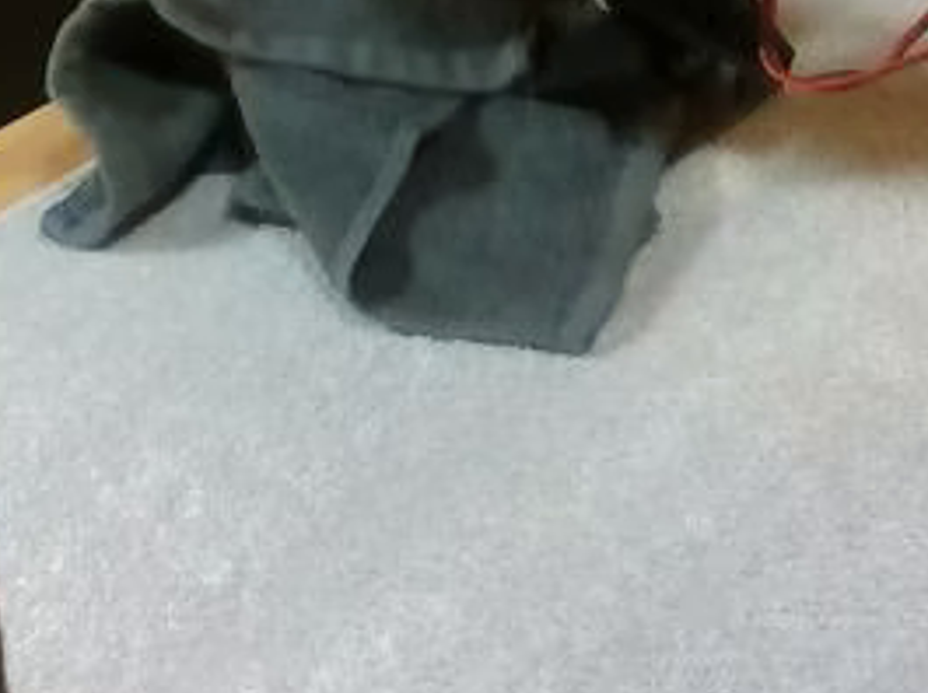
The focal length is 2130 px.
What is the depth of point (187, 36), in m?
0.727
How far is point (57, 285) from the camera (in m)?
0.720
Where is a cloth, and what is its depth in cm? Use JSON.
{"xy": [428, 103], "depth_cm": 73.7}
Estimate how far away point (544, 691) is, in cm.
54.6
